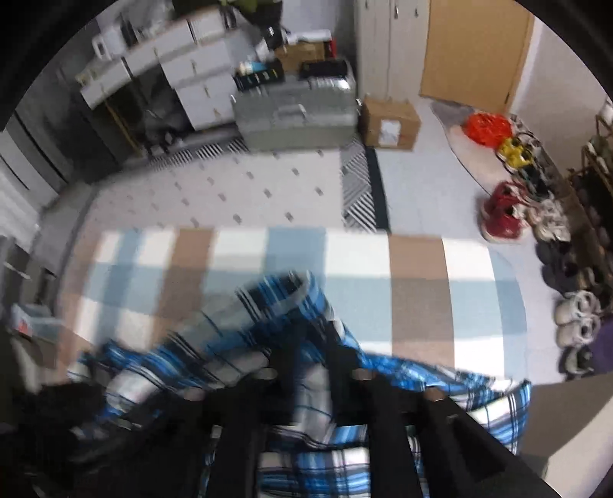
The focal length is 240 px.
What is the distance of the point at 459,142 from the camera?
35.71 inches

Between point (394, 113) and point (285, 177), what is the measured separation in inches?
20.48

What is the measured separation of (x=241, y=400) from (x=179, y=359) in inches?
5.42

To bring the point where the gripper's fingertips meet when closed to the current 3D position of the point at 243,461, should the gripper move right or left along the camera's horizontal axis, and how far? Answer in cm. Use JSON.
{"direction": "left", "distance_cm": 1.8}

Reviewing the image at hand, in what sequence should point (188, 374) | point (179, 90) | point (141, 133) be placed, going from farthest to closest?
point (141, 133) > point (179, 90) > point (188, 374)

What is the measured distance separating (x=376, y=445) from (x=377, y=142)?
1042 millimetres

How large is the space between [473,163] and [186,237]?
1160mm

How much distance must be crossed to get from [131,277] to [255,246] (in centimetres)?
17.3

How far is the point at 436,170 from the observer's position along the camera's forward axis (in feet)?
2.768

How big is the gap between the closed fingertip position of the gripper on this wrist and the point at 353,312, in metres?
0.074

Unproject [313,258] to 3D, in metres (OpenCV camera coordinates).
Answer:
(0.001, -0.005, 0.220)

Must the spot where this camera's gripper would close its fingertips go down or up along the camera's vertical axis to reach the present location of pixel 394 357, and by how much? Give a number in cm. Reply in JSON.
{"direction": "down", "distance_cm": 3.9}

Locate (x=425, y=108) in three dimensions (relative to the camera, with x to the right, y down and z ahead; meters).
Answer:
(0.656, -0.904, 1.051)

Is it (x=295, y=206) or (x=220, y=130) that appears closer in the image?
(x=295, y=206)

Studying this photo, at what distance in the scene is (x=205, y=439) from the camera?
54 millimetres

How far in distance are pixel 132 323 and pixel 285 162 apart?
867 millimetres

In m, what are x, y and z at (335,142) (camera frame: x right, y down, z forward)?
(0.095, -0.497, 0.882)

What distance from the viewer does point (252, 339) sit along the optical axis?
0.171 metres

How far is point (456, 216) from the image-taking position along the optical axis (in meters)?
0.744

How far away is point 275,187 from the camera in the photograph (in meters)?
0.868

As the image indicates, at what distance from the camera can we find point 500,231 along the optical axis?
62.3 centimetres

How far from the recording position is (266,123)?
79.7 centimetres

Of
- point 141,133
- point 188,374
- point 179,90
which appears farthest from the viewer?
point 141,133

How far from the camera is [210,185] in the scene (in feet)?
3.023

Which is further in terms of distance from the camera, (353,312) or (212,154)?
(212,154)

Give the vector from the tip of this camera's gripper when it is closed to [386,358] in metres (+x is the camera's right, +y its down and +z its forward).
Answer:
(0.057, 0.038, 0.041)

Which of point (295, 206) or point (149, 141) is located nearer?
point (295, 206)
